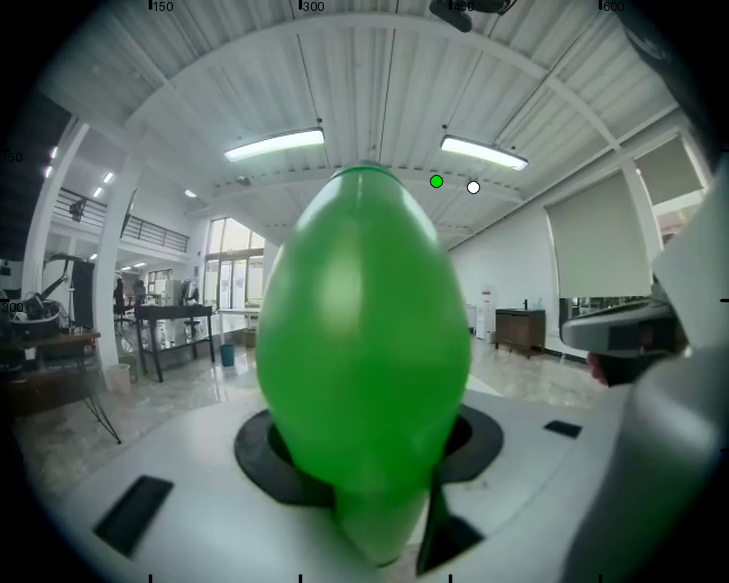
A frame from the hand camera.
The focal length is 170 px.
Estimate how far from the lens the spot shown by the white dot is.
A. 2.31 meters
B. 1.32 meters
A
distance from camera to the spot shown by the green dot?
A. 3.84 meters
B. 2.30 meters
B
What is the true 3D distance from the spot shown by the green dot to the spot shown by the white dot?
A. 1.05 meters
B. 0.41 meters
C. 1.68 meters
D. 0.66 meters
D
